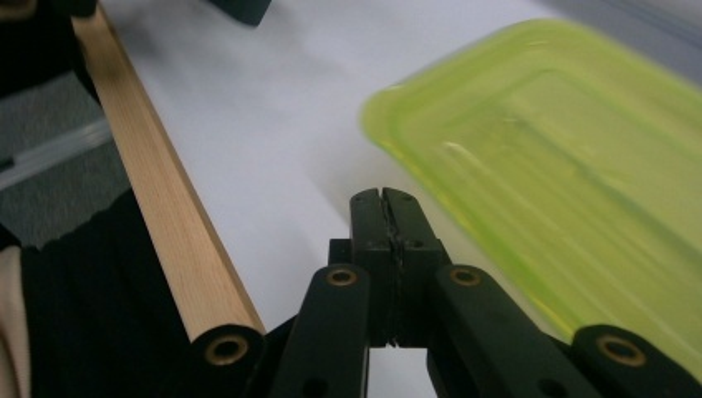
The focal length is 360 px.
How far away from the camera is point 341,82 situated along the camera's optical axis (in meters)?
0.223

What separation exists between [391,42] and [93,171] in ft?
3.832

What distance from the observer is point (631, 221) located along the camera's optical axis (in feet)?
0.550

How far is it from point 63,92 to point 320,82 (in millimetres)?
1467

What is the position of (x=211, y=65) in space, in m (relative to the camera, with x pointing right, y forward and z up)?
(-0.092, 0.236, 0.087)

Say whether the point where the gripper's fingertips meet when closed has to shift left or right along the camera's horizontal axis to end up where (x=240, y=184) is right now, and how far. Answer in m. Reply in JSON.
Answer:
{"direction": "left", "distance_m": 0.066}

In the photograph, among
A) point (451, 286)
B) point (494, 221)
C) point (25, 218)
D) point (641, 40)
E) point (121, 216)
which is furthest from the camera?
point (25, 218)

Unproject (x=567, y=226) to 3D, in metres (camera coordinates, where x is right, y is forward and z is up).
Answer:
(0.101, 0.167, -0.013)

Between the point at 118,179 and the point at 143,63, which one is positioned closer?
the point at 143,63

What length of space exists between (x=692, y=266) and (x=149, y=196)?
0.262 metres

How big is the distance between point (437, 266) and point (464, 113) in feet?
0.488

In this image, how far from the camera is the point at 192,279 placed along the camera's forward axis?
0.168 metres

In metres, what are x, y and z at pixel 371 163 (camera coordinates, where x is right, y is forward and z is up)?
(0.011, 0.191, 0.019)

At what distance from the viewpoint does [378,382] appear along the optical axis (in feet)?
0.455

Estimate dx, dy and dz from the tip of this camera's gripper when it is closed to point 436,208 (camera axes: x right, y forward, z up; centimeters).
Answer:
(3.3, 6.3, 0.2)

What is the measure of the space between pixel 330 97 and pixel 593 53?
168 millimetres

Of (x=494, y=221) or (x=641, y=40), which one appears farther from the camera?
(x=641, y=40)

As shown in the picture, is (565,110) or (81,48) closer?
(565,110)

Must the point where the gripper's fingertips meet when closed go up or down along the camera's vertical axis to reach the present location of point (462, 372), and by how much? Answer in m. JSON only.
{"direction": "down", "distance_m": 0.021}

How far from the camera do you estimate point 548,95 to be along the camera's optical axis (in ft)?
0.687

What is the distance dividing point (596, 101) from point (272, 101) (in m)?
0.189

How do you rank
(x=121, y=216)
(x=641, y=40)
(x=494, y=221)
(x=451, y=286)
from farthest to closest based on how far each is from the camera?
(x=121, y=216)
(x=641, y=40)
(x=494, y=221)
(x=451, y=286)

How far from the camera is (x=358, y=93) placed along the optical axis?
0.218m

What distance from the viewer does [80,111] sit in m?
1.211

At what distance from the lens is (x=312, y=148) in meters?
0.198

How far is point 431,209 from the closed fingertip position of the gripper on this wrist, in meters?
0.070

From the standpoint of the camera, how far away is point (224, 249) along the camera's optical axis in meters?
0.171
